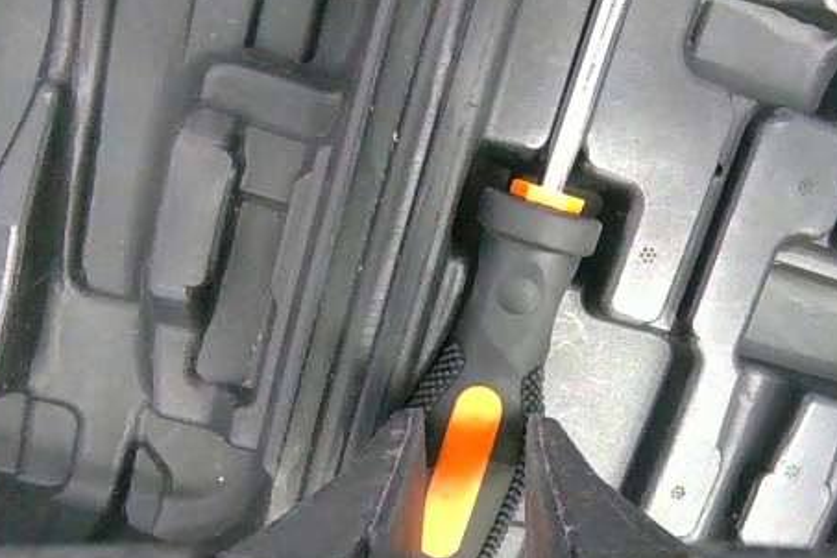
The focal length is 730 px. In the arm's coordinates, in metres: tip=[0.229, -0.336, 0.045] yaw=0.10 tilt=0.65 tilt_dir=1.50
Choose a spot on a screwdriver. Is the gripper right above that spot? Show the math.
Screwdriver: pixel (481, 390)
Spot straight below the gripper: (469, 429)
Gap right in the image ≈ 0.002 m
Gap up in the image ≈ 0.010 m
Image right, in the arm's axes = (cos(yaw), sin(yaw)) = (cos(0.10), sin(0.10)) = (0.995, 0.100)
Image up, in the arm's axes = (-sin(yaw), cos(yaw)) = (-0.100, 0.995)
Move = gap right * image right + gap up * image up = 0.002 * (0.995, 0.100) + 0.010 * (-0.100, 0.995) = (0.001, 0.010) m
Target = tip + move = (0.229, -0.336) + (0.001, 0.010) = (0.230, -0.326) m
Length of the move = sqrt(0.001^2 + 0.010^2) = 0.010 m
Lined up (within 0.02 m)? 0.010 < 0.02, so yes
